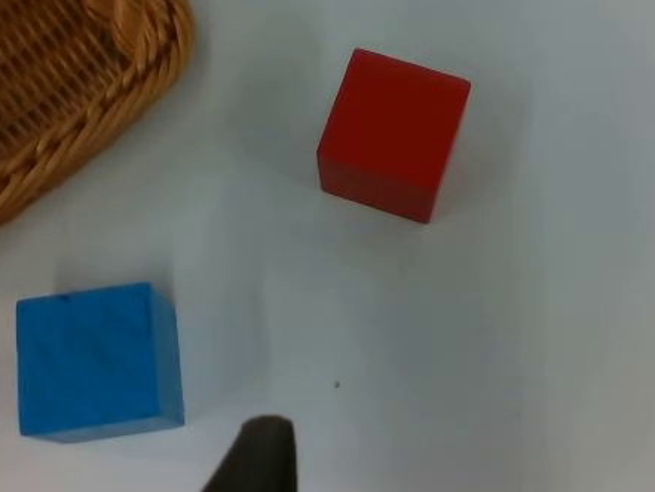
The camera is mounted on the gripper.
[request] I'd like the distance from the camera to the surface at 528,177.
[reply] 15.7 inches.
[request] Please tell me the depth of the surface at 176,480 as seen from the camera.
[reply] I'd estimate 14.4 inches.
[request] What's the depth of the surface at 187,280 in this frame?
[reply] About 15.3 inches.
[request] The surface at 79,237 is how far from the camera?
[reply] Estimated at 15.6 inches.
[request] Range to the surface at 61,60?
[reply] Around 15.9 inches.
